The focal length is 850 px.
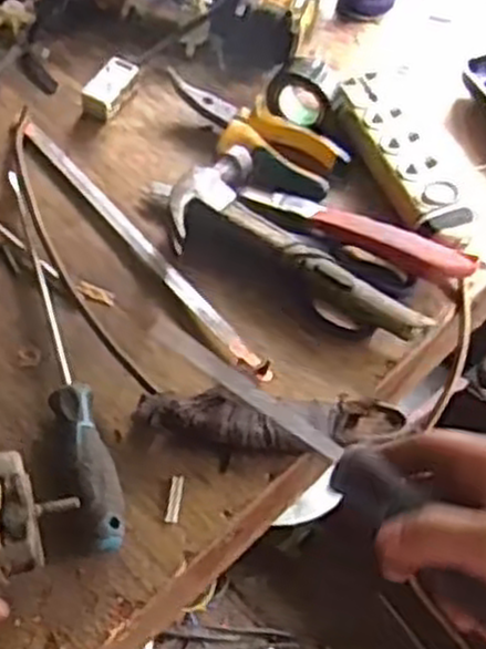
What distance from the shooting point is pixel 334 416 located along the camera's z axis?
1.829 feet

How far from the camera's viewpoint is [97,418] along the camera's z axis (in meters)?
0.560

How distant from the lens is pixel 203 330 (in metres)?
0.601

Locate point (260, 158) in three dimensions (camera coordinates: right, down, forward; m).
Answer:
(0.011, -0.121, 0.671)

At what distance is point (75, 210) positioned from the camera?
25.97 inches

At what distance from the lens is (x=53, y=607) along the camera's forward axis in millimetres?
485

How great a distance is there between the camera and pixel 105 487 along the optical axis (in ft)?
1.646

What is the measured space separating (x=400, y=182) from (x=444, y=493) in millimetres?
336

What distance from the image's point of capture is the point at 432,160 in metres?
0.674

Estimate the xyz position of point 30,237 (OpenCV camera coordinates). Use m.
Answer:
(-0.156, -0.062, 0.622)

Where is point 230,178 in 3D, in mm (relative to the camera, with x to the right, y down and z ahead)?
(-11, -106, 661)

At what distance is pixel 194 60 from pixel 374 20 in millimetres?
160

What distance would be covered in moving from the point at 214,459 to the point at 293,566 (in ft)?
1.051

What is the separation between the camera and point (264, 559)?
827 millimetres

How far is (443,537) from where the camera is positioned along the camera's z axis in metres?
0.337
